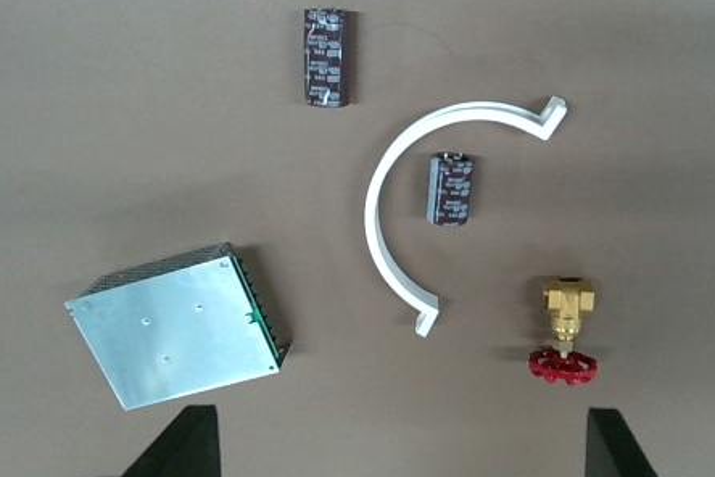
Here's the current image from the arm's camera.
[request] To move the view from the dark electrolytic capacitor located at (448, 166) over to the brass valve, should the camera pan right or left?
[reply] right
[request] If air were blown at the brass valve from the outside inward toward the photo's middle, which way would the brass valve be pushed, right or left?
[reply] left
